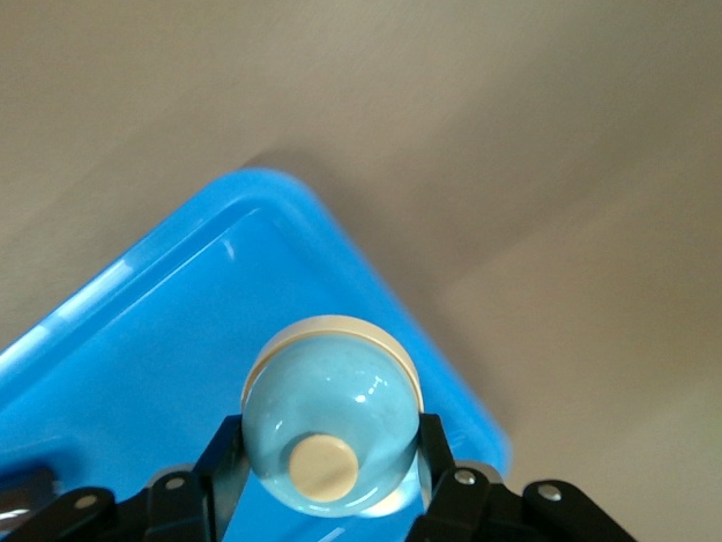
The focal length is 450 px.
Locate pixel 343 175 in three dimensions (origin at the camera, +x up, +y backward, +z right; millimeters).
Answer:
(54, -251, -10)

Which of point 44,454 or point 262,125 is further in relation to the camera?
point 44,454

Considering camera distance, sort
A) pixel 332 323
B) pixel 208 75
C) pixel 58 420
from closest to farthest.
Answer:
pixel 332 323 < pixel 208 75 < pixel 58 420

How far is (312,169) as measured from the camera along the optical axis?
0.247m

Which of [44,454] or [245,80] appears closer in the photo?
[245,80]

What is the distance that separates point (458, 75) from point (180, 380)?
237 mm

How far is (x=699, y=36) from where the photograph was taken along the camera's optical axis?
10.12 inches

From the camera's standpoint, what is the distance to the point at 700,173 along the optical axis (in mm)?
284

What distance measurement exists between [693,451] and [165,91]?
0.458 m

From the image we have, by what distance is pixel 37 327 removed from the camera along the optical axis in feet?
0.693

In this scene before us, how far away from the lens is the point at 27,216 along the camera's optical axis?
23.3 cm

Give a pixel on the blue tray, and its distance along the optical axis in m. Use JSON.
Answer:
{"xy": [140, 340], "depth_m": 0.255}

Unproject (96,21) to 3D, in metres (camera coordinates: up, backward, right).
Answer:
(0.119, -0.212, -0.127)

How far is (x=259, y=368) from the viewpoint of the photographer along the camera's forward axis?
0.148 meters

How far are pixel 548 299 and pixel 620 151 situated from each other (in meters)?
0.101

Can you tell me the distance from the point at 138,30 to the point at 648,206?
311mm

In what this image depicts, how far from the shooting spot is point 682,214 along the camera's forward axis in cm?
29.1

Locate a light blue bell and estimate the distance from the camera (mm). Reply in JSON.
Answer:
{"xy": [329, 425], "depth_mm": 123}

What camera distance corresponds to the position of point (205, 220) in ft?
0.690
